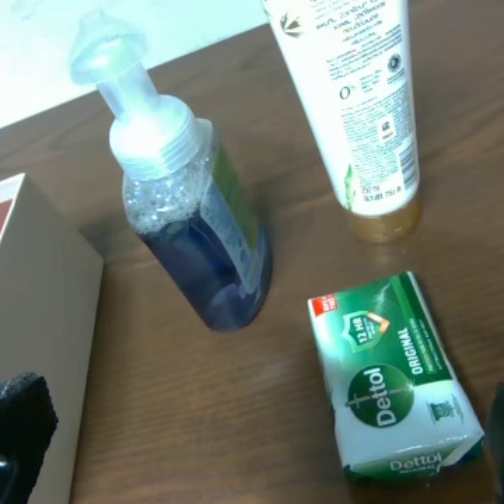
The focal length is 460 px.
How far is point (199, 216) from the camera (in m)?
0.21
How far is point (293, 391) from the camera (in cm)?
23.5
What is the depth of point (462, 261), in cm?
25.2
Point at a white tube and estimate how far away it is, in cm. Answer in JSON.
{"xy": [343, 37], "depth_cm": 18.3}
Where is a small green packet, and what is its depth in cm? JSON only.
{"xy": [409, 429], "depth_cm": 18.0}
